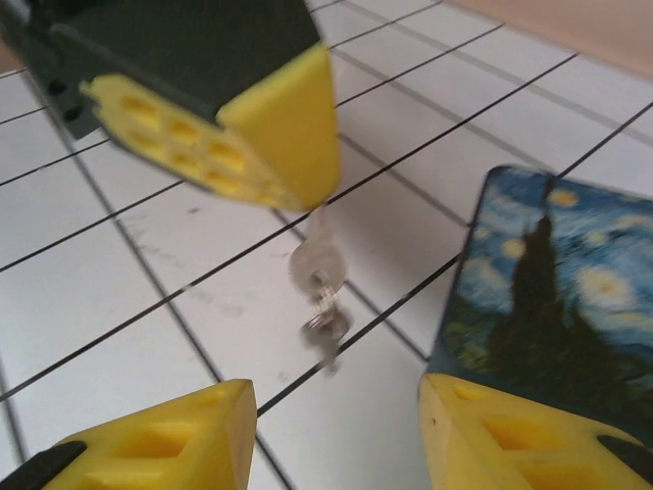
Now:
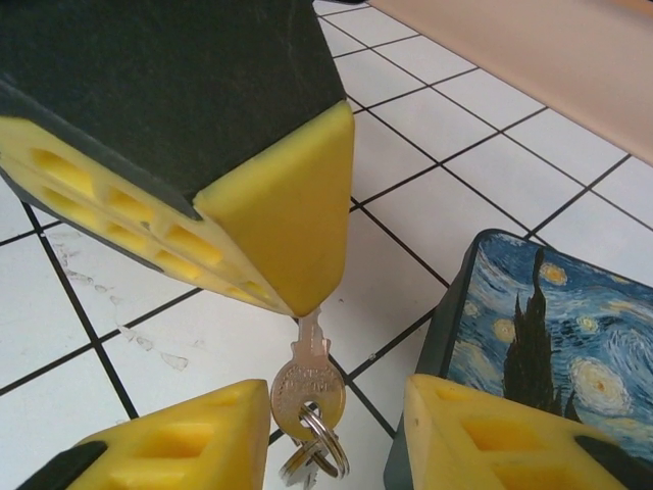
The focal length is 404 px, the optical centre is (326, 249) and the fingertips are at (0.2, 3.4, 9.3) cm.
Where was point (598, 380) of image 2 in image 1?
[604, 283]
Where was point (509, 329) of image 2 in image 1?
[517, 246]
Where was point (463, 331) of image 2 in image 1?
[473, 251]
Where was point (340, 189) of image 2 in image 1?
[325, 108]
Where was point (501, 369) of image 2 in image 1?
[508, 279]
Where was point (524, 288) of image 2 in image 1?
[534, 212]
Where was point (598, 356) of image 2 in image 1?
[605, 264]
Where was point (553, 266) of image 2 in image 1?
[564, 192]
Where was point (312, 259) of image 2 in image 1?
[310, 157]
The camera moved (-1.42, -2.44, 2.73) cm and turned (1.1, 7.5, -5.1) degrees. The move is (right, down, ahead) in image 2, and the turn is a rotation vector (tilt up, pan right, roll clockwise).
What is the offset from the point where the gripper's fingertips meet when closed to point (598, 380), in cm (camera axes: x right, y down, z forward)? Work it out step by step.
Same point in image 1: (604, 283)
Lens distortion: small
Corrected for the turn = (604, 283) rotated by (-1.1, -7.5, 5.1) degrees = (529, 309)
Parallax in y = 309 − 380 = -71 px
Pixels from centre = 309 − 249 = 60 px
Depth = (focal length × move down − pixels from centre × move ahead) / parallax = (404 × (-2.44) − 60 × 2.73) / (-71) = (-985.76 − 163.8) / (-71) = -1149.56 / (-71) = 16.2 cm
Right of the camera ≈ 11.1 cm
Down from the camera ≈ 5.3 cm
Offset = (right, down, depth) − fingertips = (11.1, 5.3, 16.2) − (0.2, 3.4, 9.3) = (10.9, 1.9, 6.9) cm
Between the fingers? no
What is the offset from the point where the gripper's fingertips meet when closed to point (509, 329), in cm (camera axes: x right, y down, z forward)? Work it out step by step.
Same point in image 1: (517, 246)
Lens distortion: small
Corrected for the turn = (517, 246) rotated by (-1.1, -7.5, 5.1) degrees = (455, 268)
Parallax in y = 268 − 329 = -61 px
Pixels from centre = 268 − 249 = 19 px
Depth = (focal length × move down − pixels from centre × move ahead) / parallax = (404 × (-2.44) − 19 × 2.73) / (-61) = (-985.76 − 51.87) / (-61) = -1037.63 / (-61) = 17.0 cm
Right of the camera = (x − centre x) × depth / focal length = (509 − 326) × 17.0 / 404 = 7.7 cm
Down from the camera = (y − centre y) × depth / focal length = (329 − 249) × 17.0 / 404 = 3.4 cm
Offset = (right, down, depth) − fingertips = (7.7, 3.4, 17.0) − (0.2, 3.4, 9.3) = (7.5, 0.0, 7.7) cm
Between the fingers? no
